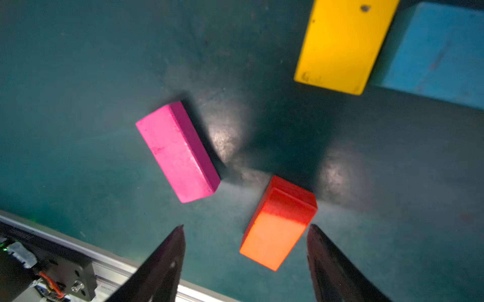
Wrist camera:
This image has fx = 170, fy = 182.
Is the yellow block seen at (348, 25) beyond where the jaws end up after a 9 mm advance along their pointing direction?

yes

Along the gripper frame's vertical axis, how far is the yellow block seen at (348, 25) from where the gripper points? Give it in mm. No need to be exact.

98 up

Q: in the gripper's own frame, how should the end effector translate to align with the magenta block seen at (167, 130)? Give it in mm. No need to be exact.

46 left, then 49 up

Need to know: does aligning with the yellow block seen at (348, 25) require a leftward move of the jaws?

no

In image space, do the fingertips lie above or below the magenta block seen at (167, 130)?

below

